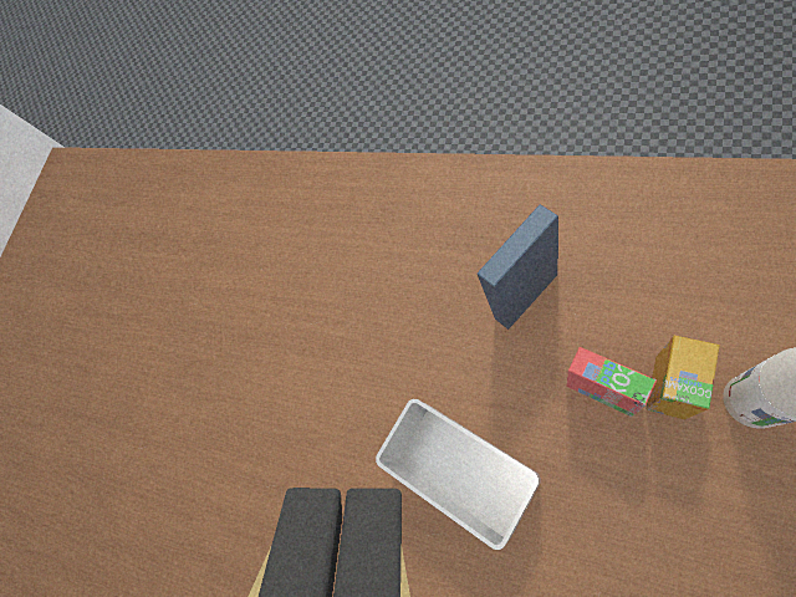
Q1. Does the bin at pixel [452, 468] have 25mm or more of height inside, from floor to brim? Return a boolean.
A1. true

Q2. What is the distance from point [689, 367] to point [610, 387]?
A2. ~54mm

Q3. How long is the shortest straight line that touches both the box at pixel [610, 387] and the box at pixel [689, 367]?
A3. ~5mm

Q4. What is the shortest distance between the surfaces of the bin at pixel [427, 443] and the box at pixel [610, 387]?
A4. ~76mm

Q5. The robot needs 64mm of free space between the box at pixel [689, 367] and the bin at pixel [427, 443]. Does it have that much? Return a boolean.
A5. true

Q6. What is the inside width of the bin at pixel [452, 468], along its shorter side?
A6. ~55mm

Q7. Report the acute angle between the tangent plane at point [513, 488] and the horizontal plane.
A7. ~0 deg

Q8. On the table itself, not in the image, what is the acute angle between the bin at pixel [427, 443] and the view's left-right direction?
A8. ~33 deg

